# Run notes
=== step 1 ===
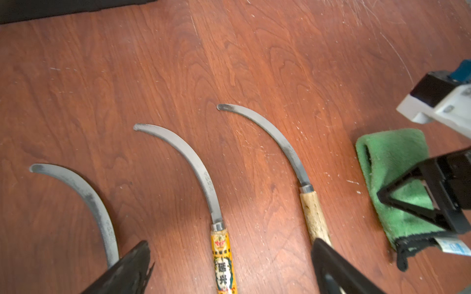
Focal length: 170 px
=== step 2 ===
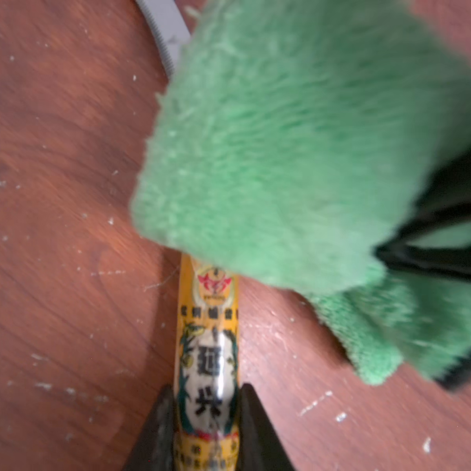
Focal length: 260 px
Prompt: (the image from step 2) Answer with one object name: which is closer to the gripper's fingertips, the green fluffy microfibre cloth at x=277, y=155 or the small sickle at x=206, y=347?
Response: the small sickle

